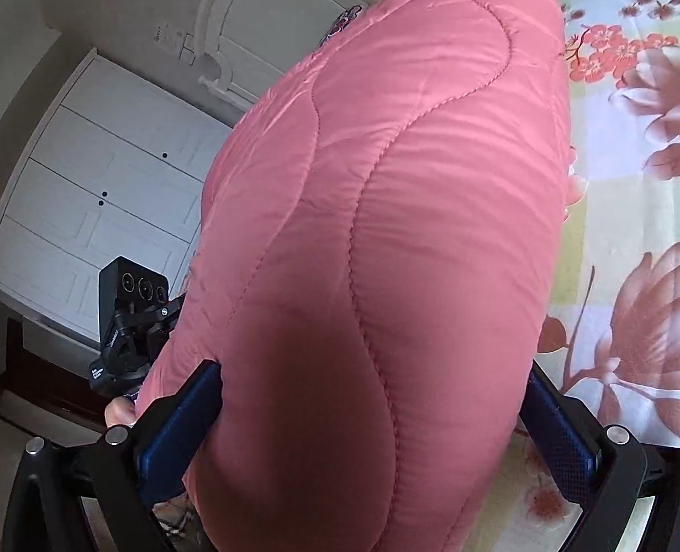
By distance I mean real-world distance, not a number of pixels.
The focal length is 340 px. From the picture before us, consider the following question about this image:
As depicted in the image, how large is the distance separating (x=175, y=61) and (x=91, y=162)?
2.480 feet

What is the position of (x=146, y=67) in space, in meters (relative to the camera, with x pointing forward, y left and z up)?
(1.496, 1.175, 1.206)

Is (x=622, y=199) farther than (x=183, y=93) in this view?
No

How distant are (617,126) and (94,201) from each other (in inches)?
85.44

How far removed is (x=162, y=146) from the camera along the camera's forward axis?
174.0 cm

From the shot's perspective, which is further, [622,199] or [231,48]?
[231,48]

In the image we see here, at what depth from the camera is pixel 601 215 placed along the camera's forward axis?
0.372 ft

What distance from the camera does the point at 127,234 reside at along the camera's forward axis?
1703mm

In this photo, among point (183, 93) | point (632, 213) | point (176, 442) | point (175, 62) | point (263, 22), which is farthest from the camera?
point (183, 93)

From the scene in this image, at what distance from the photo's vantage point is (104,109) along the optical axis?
150.3 centimetres

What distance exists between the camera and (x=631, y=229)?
0.324 ft

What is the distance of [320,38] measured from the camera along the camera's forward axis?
1.078 m

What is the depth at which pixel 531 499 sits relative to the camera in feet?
0.298

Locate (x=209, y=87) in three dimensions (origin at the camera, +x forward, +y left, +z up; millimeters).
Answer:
(1562, 731, 1015)

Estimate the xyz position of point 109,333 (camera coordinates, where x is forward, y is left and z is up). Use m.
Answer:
(0.237, 0.195, -0.049)

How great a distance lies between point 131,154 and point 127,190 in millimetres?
217

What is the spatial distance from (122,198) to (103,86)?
2.443 ft

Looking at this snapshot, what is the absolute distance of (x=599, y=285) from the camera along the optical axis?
0.106 m

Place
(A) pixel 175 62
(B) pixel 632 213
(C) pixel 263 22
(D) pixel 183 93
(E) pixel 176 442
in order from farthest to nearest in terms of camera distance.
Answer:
(D) pixel 183 93 → (A) pixel 175 62 → (C) pixel 263 22 → (B) pixel 632 213 → (E) pixel 176 442

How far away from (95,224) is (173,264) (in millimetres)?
557

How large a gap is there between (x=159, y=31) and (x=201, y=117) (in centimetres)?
68.3

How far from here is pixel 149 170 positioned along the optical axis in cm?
172.0
